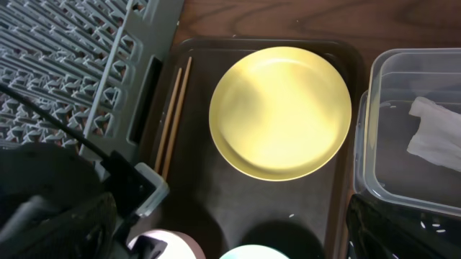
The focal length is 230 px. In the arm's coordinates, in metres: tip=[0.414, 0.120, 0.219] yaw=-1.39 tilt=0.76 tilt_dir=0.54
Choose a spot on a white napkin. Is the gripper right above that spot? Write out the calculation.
White napkin: at (436, 133)
Spot straight below the gripper: (284, 200)
Error right in the image ~ 0.163 m
Error up in the image ~ 0.070 m
Image right, in the arm's axes = (cos(yaw), sin(yaw)) = (cos(-1.39), sin(-1.39)) = (0.180, -0.984)
Image up, in the arm's axes = (-sin(yaw), cos(yaw)) = (0.984, 0.180)
Move = error right * image right + error up * image up = 0.163 * (0.180, -0.984) + 0.070 * (0.984, 0.180) = (0.098, -0.148) m
Goal = tip + move = (0.414, 0.120) + (0.098, -0.148) = (0.512, -0.028) m
Length of the move = sqrt(0.098**2 + (-0.148)**2) = 0.178 m
Lined up (within 0.02 m)? 0.178 >= 0.02, so no
